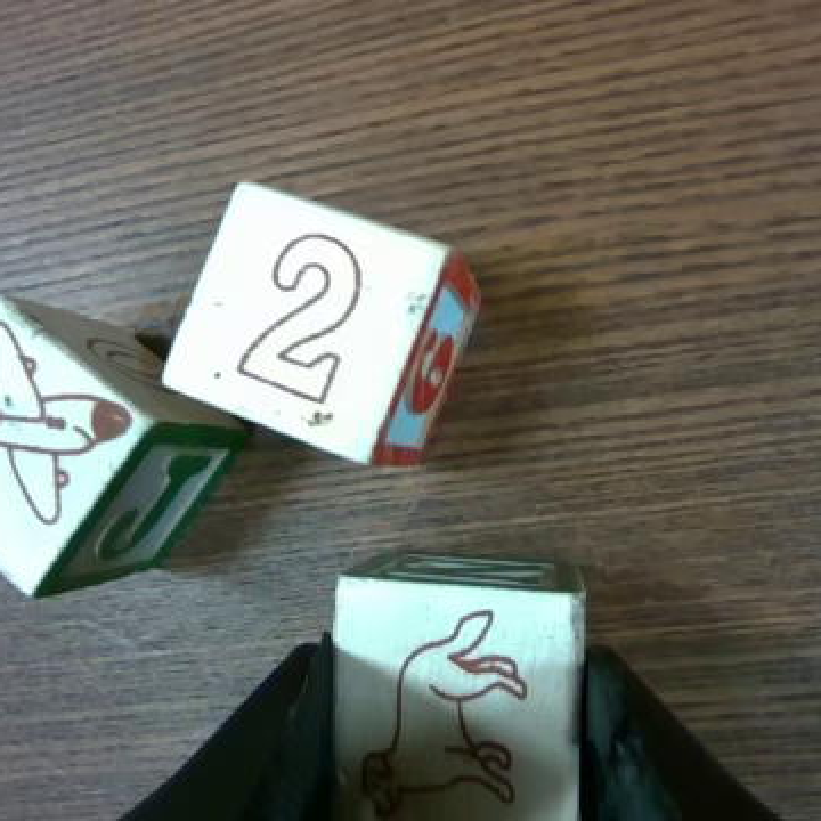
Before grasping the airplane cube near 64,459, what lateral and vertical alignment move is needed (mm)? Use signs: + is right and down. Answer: (-51, -25)
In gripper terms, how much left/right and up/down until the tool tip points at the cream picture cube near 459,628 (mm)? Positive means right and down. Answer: (1, -12)
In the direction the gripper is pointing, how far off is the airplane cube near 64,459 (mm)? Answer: 12
